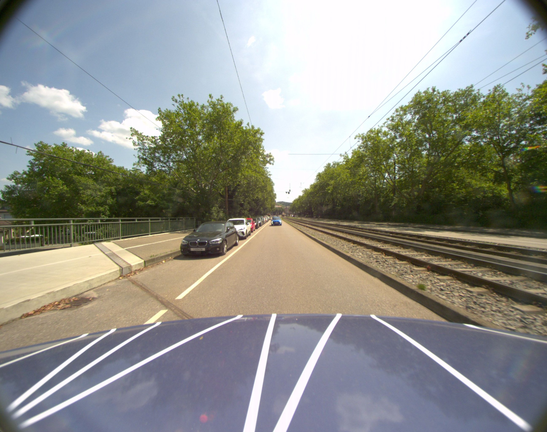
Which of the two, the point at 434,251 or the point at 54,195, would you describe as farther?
the point at 54,195

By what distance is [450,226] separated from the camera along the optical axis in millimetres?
20469

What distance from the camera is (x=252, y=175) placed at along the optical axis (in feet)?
88.7

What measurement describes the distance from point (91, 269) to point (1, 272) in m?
2.02

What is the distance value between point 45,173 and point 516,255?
2180 inches

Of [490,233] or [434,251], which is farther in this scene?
[490,233]

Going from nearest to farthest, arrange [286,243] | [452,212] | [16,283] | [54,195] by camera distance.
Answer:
[16,283], [286,243], [452,212], [54,195]

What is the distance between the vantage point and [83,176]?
34966mm

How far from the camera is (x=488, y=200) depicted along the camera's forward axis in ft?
65.0

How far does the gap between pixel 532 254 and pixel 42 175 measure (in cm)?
5555

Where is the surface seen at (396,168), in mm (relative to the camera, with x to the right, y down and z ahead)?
(22070, -9063, 34927)

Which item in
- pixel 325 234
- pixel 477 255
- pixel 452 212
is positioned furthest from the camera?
pixel 452 212

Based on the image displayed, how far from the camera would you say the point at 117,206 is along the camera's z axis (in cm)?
1832

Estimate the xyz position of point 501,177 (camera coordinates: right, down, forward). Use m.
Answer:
(24.22, -4.35, 20.48)

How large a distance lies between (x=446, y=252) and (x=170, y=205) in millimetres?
18556

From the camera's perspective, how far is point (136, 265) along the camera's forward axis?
6.15 m

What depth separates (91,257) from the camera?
6.98 m

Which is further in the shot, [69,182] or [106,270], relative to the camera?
[69,182]

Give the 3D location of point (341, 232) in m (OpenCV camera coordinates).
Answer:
(5.42, 1.13, 15.65)

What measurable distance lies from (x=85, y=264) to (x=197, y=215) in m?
17.6

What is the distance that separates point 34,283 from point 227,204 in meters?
31.6

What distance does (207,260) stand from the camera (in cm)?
768

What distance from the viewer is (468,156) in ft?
57.5
